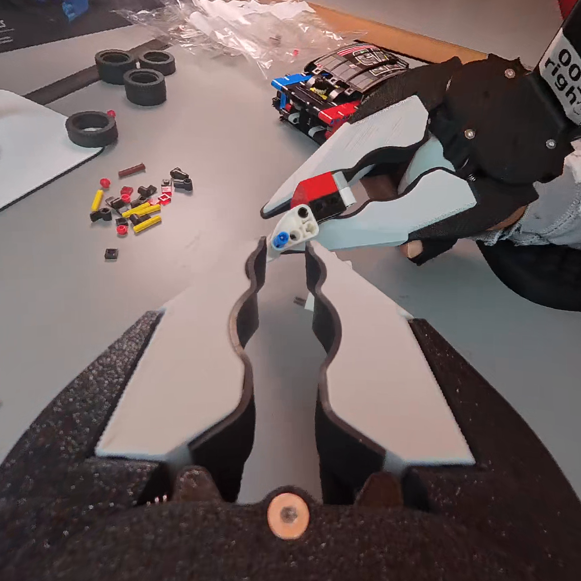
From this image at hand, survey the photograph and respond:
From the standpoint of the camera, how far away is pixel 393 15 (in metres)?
0.618

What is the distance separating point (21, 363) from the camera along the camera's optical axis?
8.18 inches

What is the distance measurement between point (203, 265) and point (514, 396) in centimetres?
22.9

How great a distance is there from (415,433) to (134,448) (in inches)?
2.00

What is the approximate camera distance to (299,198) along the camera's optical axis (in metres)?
0.168

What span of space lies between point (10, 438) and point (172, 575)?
7.54 inches

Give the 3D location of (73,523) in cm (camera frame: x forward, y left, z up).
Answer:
(5.5, 3.2, -3.4)

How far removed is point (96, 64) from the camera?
43.5cm

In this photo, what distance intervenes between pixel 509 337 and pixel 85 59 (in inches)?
21.65

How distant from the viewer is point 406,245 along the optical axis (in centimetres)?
20.4

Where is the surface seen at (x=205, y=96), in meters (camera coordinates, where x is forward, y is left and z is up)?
(0.425, 0.102, 0.232)

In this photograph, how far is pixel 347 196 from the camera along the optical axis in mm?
169

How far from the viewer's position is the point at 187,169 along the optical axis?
0.336 m

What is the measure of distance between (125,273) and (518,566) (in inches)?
10.16

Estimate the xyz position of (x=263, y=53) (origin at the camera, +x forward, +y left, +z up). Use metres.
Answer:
(0.456, 0.035, 0.304)

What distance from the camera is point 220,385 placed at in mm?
76

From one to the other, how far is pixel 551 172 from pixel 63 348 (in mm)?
287

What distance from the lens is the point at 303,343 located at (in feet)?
0.791
